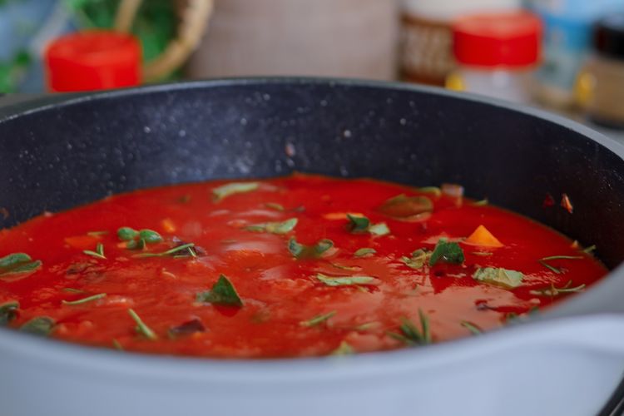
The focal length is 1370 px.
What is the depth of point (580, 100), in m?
0.825
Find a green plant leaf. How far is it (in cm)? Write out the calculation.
Location: (221, 294)
Edge pixels: (198, 293), (240, 297)
Size in pixels = √((240 - 198)² + (297 - 293)²) = 42 px
True size ≈ 1.3 cm
Distance from the camera = focal length × true size / size in pixels = 1370 × 1.3 / 42 = 42.4 cm
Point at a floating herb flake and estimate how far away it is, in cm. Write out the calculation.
Location: (347, 280)
Edge pixels: (316, 278), (378, 282)
Size in pixels = √((378 - 316)² + (282 - 278)²) = 62 px
True size ≈ 2.0 cm
Distance from the camera = focal length × true size / size in pixels = 1370 × 2.0 / 62 = 44.2 cm
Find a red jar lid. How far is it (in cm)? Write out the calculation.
Location: (92, 61)
Edge pixels: (46, 66), (140, 57)
Size in pixels = √((140 - 46)² + (66 - 57)²) = 94 px
True size ≈ 5.0 cm
Distance from the camera = focal length × true size / size in pixels = 1370 × 5.0 / 94 = 72.9 cm
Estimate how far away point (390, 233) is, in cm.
47.6
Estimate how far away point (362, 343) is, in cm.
38.7
